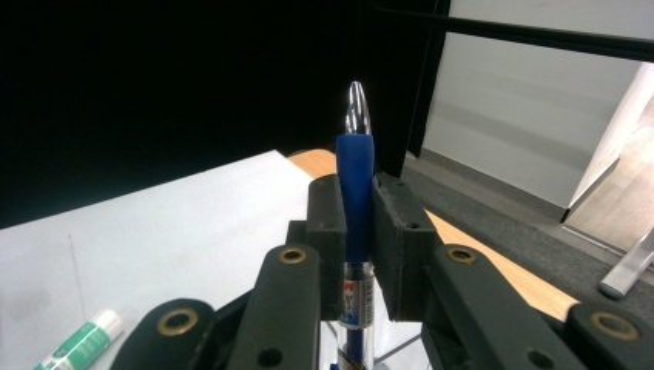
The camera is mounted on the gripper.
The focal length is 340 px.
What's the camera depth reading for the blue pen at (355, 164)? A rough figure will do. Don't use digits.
Ten centimetres
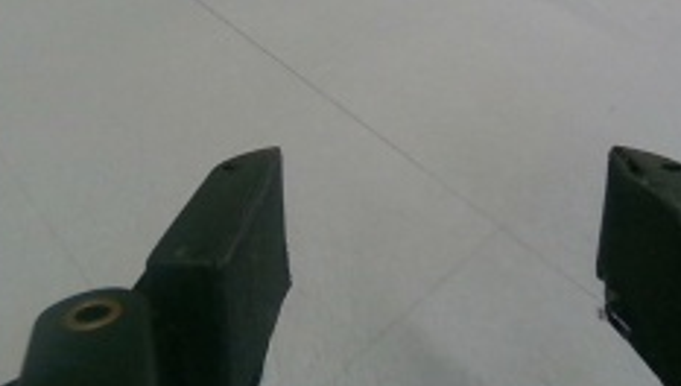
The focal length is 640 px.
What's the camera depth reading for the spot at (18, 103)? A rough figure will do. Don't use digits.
Twenty-three centimetres
